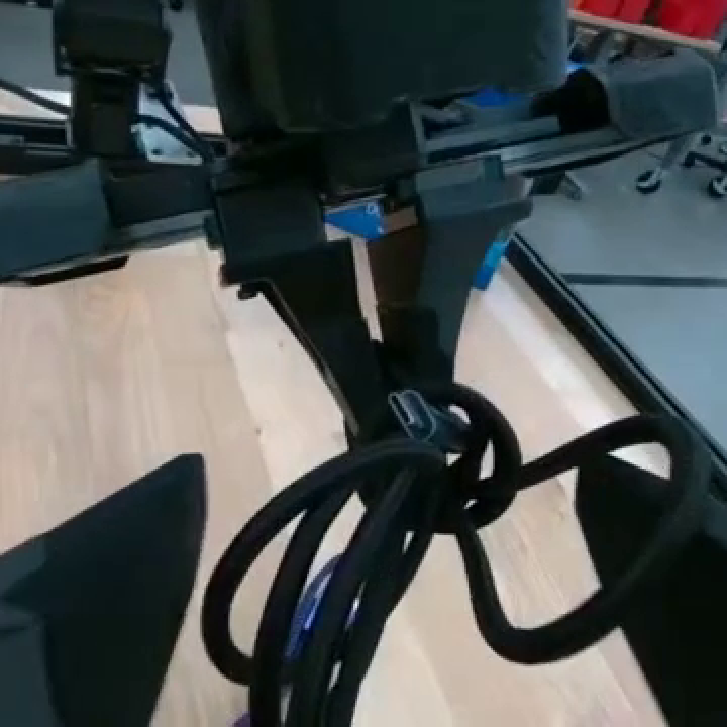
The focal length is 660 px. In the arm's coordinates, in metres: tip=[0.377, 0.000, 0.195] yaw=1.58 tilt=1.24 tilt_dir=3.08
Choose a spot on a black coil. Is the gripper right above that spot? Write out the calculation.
Black coil: at (429, 495)
Spot straight below the gripper: below the picture
Offset right in the picture ≈ 0.011 m
Offset up in the picture ≈ 0.005 m
Picture right, in the arm's axes = (cos(yaw), sin(yaw)) = (cos(1.58), sin(1.58)) = (-0.009, 1.000)
Picture up, in the arm's axes = (-sin(yaw), cos(yaw)) = (-1.000, -0.009)
Move = offset right * picture right + offset up * picture up = 0.011 * (-0.009, 1.000) + 0.005 * (-1.000, -0.009) = (-0.005, 0.011) m
Goal = tip + move = (0.377, 0.000) + (-0.005, 0.011) = (0.372, 0.011) m
Distance to move = sqrt((-0.005)^2 + 0.011^2) = 0.012 m
Lined up (within 0.02 m)? 0.012 < 0.02, so yes
